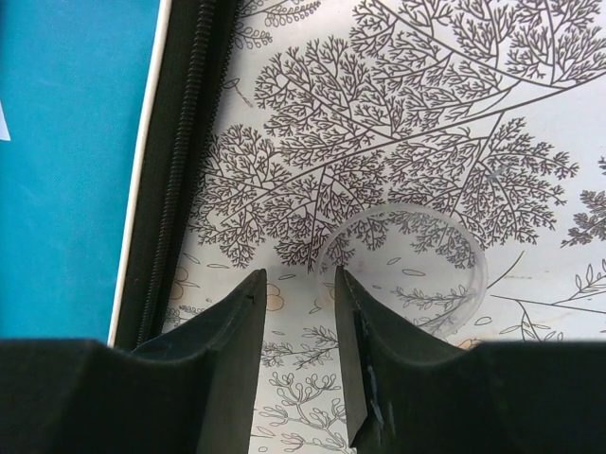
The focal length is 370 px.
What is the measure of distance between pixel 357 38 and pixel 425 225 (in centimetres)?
7.0

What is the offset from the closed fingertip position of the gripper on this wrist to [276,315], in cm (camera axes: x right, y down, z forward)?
(-1.1, 2.0, 2.2)

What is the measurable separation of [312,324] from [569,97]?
0.129 metres

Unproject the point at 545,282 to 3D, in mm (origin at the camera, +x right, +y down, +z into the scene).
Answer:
(96, 20, 146)

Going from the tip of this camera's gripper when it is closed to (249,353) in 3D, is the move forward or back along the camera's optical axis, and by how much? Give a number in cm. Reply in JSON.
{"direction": "back", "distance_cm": 4.8}

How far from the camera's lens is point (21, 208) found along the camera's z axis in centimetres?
13.2

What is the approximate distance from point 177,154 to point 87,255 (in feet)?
0.181

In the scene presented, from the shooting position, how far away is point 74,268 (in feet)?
0.464

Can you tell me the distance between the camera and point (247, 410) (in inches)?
3.93

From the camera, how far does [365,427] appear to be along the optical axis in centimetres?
7.4

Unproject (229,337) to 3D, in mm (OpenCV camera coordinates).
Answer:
(-16, 23, 82)

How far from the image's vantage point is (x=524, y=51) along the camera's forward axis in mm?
112

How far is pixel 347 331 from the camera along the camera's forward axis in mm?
105

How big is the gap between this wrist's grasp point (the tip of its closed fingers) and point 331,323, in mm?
33

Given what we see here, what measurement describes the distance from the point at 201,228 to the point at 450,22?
0.380 feet

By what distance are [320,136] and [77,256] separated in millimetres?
101

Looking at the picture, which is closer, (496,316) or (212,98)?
(212,98)

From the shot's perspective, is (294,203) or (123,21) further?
(294,203)

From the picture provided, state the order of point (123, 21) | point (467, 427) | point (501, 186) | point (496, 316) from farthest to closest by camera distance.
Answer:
1. point (496, 316)
2. point (501, 186)
3. point (123, 21)
4. point (467, 427)

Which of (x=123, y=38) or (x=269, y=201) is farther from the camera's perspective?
(x=269, y=201)

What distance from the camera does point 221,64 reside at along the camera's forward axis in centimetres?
11.3

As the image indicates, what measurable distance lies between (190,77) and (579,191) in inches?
5.32

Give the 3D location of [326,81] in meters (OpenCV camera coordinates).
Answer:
(0.008, -0.050, 0.124)

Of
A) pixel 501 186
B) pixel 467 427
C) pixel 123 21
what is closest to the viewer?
pixel 467 427

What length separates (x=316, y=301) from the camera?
0.539 ft

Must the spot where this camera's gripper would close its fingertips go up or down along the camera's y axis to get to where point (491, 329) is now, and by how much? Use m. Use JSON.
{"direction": "down", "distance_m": 0.023}

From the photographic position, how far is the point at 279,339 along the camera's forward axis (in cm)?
17.7
